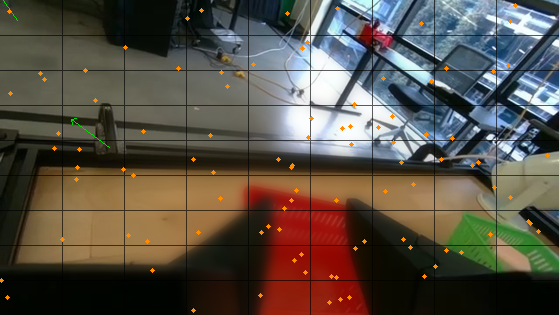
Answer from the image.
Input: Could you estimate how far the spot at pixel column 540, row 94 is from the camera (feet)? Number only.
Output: 9.0
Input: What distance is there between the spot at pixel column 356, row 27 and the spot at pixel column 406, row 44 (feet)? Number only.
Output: 4.5
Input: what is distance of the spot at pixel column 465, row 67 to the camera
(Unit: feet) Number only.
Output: 8.6
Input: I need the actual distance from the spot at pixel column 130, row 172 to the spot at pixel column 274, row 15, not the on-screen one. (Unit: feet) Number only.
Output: 17.5
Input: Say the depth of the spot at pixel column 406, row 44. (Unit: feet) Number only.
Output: 12.0
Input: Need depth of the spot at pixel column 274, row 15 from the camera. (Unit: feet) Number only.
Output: 16.3
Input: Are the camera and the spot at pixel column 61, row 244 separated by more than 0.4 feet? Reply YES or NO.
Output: YES.
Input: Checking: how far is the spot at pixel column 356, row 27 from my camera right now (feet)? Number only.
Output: 8.7
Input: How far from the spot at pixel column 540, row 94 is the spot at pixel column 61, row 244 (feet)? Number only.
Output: 12.4
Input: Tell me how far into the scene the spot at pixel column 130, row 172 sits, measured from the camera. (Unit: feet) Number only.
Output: 0.9
